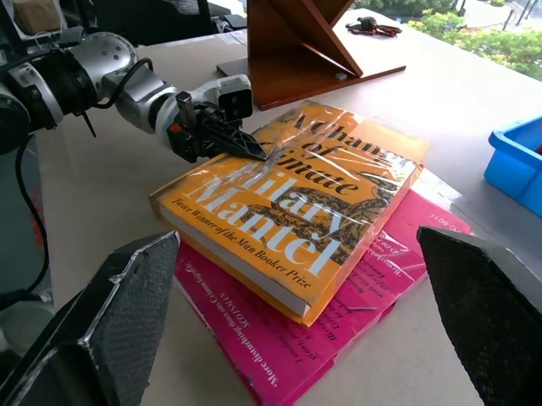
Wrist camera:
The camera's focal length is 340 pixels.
1. Which is the more faraway one, point 472,279 or point 305,363?
Looking at point 472,279 and point 305,363, the one further back is point 305,363.
2. Okay, point 367,162 versus point 269,255: which one's closer to the camera?
Between point 269,255 and point 367,162, the nearer to the camera turns out to be point 269,255.
3. What's the range from the camera to point 381,183? (in centimetres) Round it.
The z-distance from the camera to point 381,183 is 28 cm.
4. In this photo, does point 118,71 lie less than 20 cm from the point the shot was taken from? Yes or no?
no
5. I'm checking: point 222,216 further than 60 cm from the camera? Yes or no?
no
6. what's the real distance point 269,255 to point 222,216
(in centimetres) Round it.
Going straight from point 269,255 to point 222,216 covers 5 cm.
